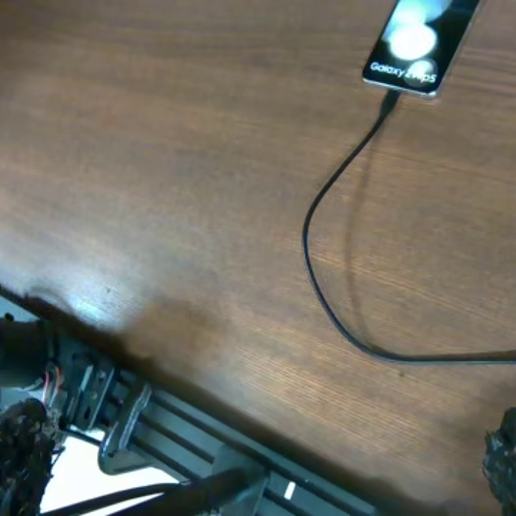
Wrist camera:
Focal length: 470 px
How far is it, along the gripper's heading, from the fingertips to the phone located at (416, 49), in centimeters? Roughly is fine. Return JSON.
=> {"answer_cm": 37}
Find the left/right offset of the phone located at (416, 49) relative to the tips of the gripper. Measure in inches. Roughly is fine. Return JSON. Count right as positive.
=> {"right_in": 5}
